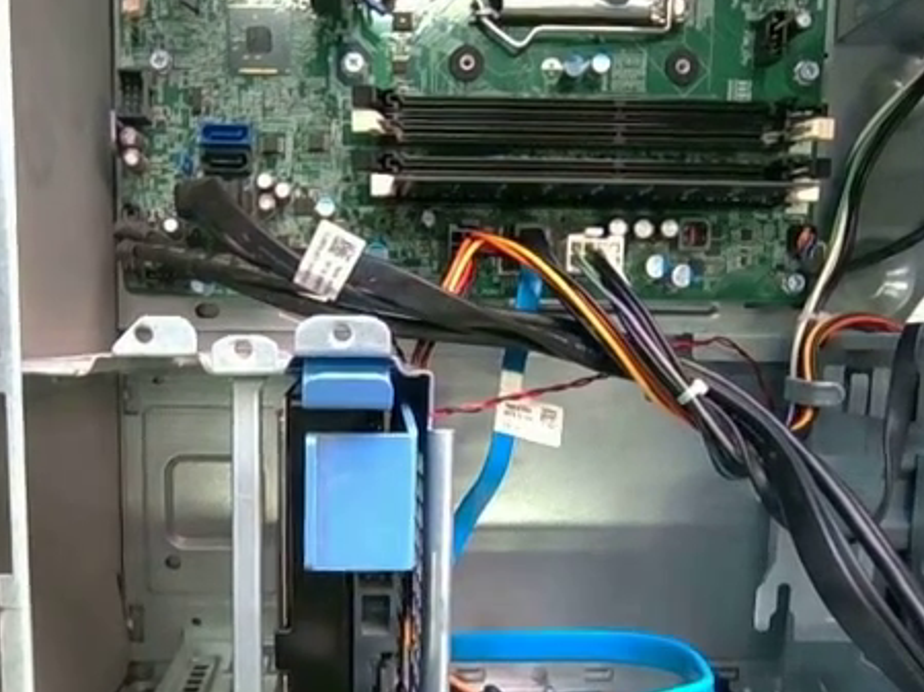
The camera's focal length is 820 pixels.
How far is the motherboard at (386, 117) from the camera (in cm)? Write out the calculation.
Real span ≈ 23.5 cm
Edges: (118, 117), (826, 117)
Apparent span = 826 - 118 = 708 px
Distance from the camera = focal length × real span / apparent span = 820 × 23.5 / 708 = 27.2 cm
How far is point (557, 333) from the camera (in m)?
0.240
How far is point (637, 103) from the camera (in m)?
0.274
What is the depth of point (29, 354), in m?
0.204
